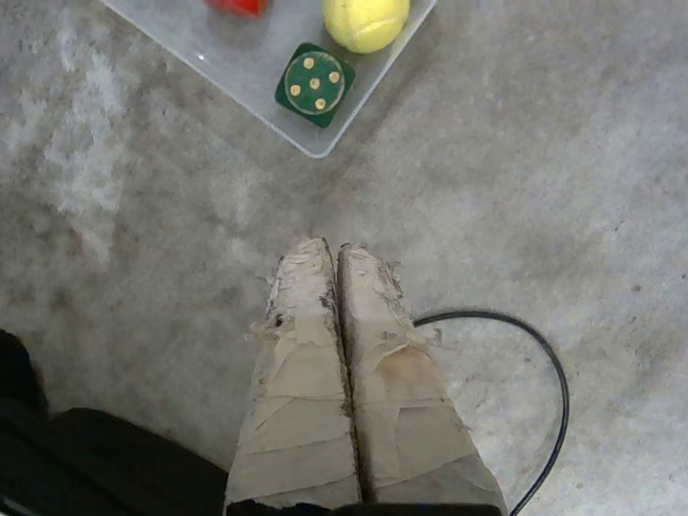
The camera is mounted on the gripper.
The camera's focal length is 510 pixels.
What's the depth to the ball?
Answer: 0.373 metres
Quick check: width of the green die?
Answer: 0.048 metres
Tell me the distance from the camera to the green die.
Answer: 0.384 metres
